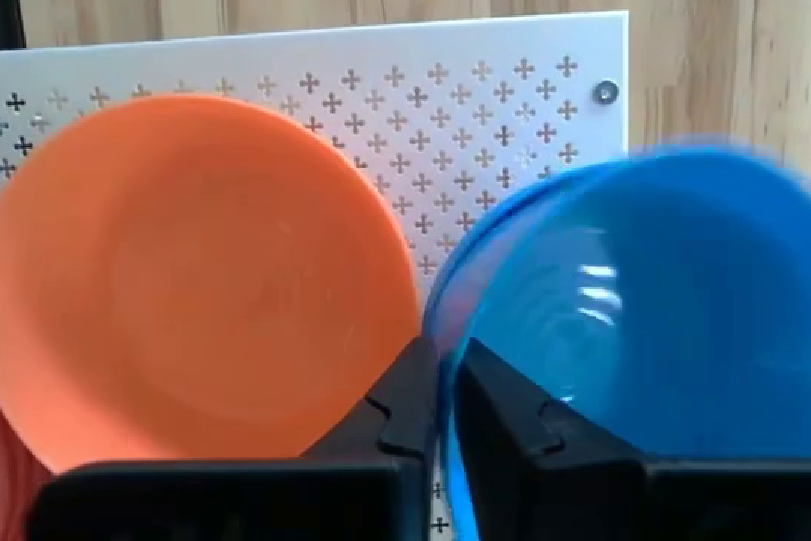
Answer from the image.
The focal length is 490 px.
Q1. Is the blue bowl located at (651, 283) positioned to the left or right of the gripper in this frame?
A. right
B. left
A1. A

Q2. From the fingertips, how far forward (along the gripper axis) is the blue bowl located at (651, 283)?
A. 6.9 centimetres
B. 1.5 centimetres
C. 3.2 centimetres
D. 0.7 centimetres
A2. C

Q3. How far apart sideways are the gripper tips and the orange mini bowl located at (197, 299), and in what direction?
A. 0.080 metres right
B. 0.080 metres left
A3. B

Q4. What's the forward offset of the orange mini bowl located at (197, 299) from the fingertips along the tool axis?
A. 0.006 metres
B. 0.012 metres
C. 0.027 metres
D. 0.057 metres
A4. D

